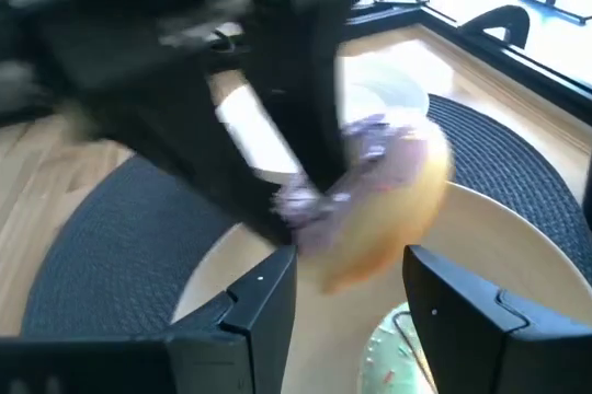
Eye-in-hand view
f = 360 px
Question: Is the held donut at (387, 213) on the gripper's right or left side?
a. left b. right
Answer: b

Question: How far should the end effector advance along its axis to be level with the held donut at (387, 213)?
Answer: 1.1 centimeters

